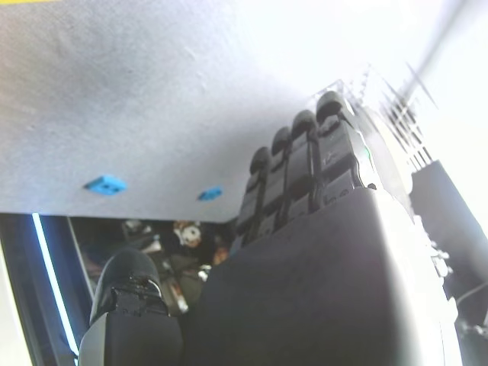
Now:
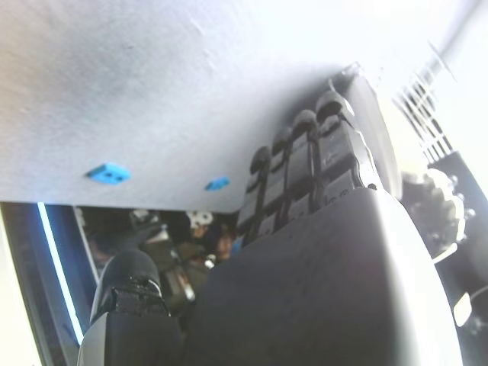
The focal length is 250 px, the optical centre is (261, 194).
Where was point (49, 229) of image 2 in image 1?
[44, 241]
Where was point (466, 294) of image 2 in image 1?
[452, 299]
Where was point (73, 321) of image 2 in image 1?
[67, 332]
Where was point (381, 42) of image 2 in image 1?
[362, 61]
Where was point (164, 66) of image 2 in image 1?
[160, 87]
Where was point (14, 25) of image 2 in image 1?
[27, 55]
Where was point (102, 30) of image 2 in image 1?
[105, 58]
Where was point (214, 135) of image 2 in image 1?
[207, 148]
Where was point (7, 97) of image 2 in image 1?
[15, 117]
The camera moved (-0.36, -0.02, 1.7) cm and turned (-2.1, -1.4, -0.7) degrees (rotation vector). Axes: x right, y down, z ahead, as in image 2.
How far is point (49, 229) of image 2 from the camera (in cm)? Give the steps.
Same point in image 1: (44, 241)
Lens distortion: small
Corrected for the turn = (44, 241) rotated by (2.1, 1.4, 0.7) degrees = (55, 228)
Parallax in x = 55 - 49 = 6 px, too small to triangulate
Depth: about 50.0 cm
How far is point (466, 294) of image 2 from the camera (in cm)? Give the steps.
Same point in image 1: (452, 299)
Lens distortion: small
Corrected for the turn = (452, 299) rotated by (2.1, 1.4, 0.7) degrees = (458, 293)
Parallax in x = 458 - 466 = -8 px, too small to triangulate
Depth: about 55.4 cm
